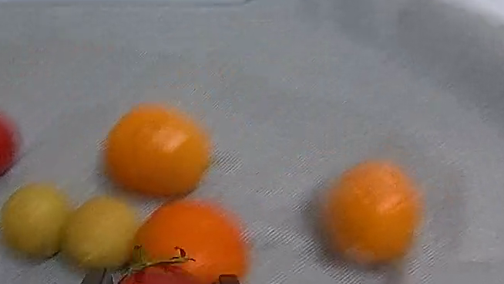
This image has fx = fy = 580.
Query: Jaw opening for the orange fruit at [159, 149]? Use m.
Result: 0.039
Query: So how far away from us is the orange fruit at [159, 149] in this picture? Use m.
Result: 0.209
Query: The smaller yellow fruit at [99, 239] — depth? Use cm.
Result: 18.6
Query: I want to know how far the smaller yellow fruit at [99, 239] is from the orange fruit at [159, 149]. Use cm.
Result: 4.2
